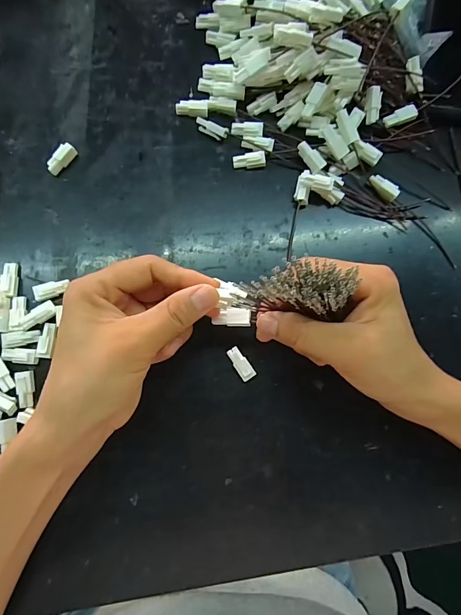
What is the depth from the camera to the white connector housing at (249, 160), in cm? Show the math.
Edges: (232, 163), (265, 158)
Actual span across the view ≈ 2.6 cm
Apparent span = √((265 − 232)² + (163 − 158)²) = 33 px
Focal length ≈ 360 px
Depth = focal length × actual span / apparent span = 360 × 2.6 / 33 = 28.4 cm
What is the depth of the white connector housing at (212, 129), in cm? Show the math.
Edges: (195, 121), (228, 135)
Actual span across the view ≈ 2.8 cm
Apparent span = √((228 − 195)² + (135 − 121)²) = 36 px
Depth = focal length × actual span / apparent span = 360 × 2.8 / 36 = 28.0 cm
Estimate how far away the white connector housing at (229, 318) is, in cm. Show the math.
Edges: (212, 318), (251, 318)
Actual span across the view ≈ 2.5 cm
Apparent span = 251 − 212 = 39 px
Depth = focal length × actual span / apparent span = 360 × 2.5 / 39 = 23.1 cm
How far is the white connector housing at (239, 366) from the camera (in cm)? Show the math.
Edges: (230, 349), (251, 379)
Actual span across the view ≈ 2.6 cm
Apparent span = √((251 − 230)² + (379 − 349)²) = 37 px
Depth = focal length × actual span / apparent span = 360 × 2.6 / 37 = 25.3 cm
